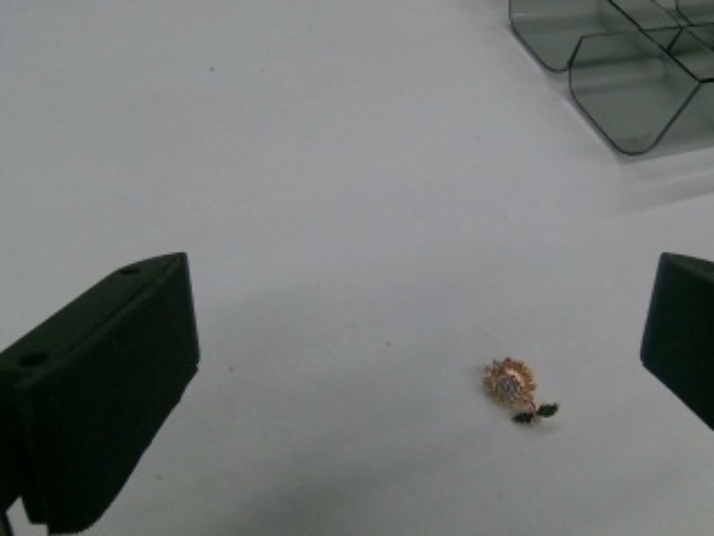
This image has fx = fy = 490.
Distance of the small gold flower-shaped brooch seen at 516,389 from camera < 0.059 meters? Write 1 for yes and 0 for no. 0
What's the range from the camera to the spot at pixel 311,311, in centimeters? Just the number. 15.4
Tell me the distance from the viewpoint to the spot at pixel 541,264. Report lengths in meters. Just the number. 0.170
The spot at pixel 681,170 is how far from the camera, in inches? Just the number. 8.0
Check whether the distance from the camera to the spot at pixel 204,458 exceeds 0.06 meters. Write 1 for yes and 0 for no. 1
